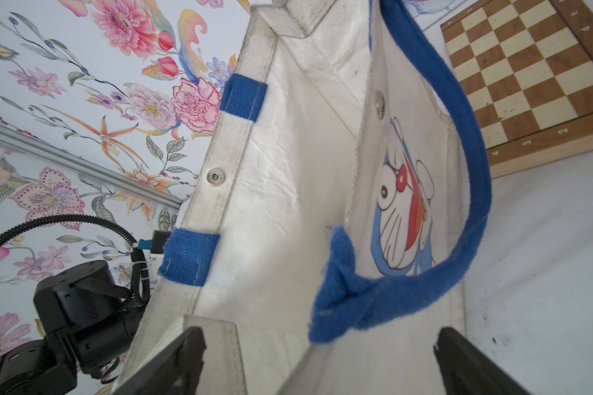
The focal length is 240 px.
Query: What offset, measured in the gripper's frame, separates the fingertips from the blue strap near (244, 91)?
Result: left: 7.3 cm, up: 7.7 cm and forward: 18.7 cm
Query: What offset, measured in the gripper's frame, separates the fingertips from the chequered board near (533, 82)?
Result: right: 21.9 cm, up: 8.3 cm and forward: 21.3 cm
